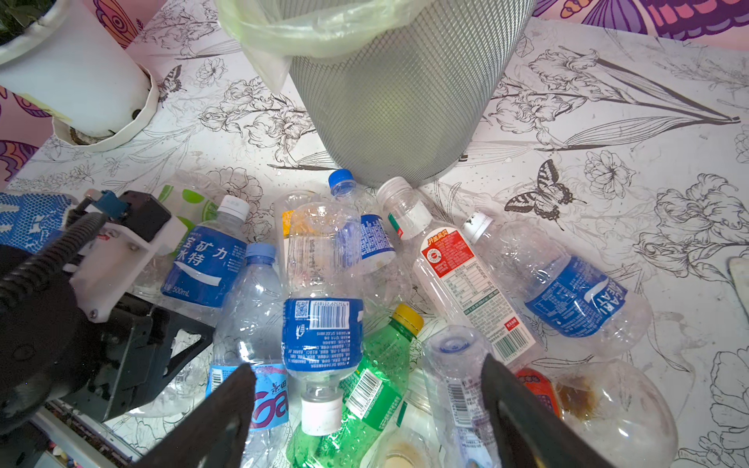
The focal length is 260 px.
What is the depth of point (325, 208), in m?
0.284
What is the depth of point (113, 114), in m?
0.397
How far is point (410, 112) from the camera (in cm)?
23.5
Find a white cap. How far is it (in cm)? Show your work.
Location: (232, 205)
Opposite edges: (221, 201), (248, 212)
Size in pixels = sqrt((248 - 221)^2 + (212 - 201)^2) = 29 px
Physical size ≈ 3.4 cm
Depth = focal length * physical size / size in pixels = 260 * 3.4 / 29 = 30.5 cm
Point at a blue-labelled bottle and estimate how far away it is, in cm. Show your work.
Location: (323, 309)
Opposite edges: (284, 317), (362, 319)
Size in pixels = sqrt((362 - 284)^2 + (319 - 317)^2) = 78 px
Physical size ≈ 6.0 cm
Depth = focal length * physical size / size in pixels = 260 * 6.0 / 78 = 20.0 cm
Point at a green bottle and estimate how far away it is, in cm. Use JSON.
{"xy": [375, 387], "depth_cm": 22.0}
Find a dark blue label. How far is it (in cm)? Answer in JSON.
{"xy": [583, 296], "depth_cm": 22.6}
